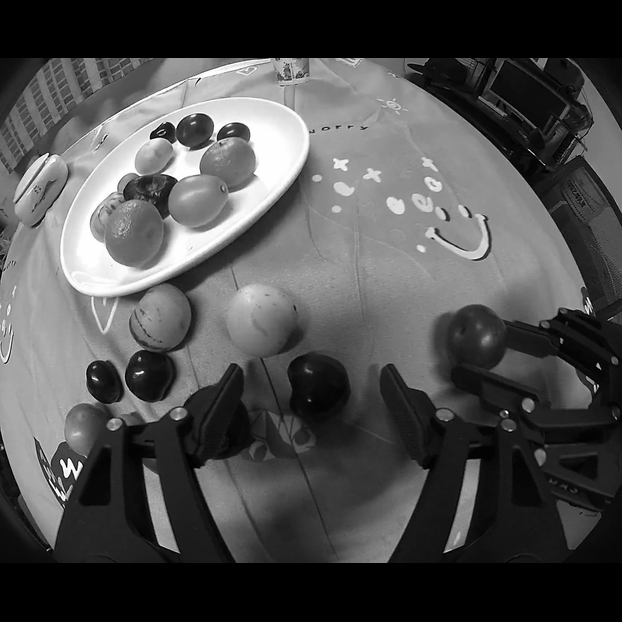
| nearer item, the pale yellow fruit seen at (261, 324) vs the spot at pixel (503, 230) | pale yellow fruit seen at (261, 324) |
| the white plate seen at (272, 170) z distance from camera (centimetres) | 17.0 |
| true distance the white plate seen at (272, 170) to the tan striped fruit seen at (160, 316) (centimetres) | 13.9 |
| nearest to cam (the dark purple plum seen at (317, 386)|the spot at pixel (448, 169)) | dark purple plum seen at (317, 386) |
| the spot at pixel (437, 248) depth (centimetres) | 16.0 |
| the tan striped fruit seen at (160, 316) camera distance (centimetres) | 10.6 |
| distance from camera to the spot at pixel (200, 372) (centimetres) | 12.9 |
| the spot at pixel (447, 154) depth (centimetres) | 19.7 |
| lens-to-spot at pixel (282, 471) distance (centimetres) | 11.2 |
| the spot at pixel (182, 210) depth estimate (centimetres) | 12.8 |
